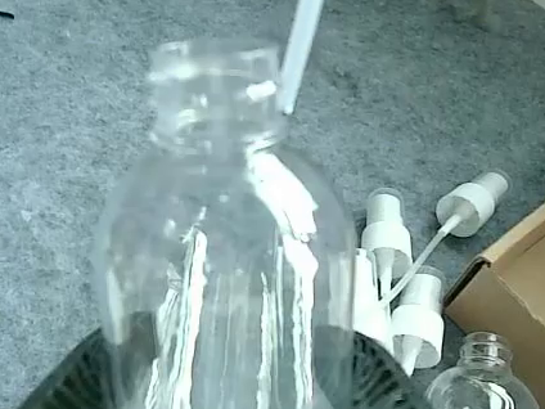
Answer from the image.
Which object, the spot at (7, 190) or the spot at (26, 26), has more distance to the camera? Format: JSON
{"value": "spot at (26, 26)"}
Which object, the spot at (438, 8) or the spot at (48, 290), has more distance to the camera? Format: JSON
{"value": "spot at (438, 8)"}
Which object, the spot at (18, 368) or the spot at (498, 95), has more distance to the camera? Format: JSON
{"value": "spot at (498, 95)"}
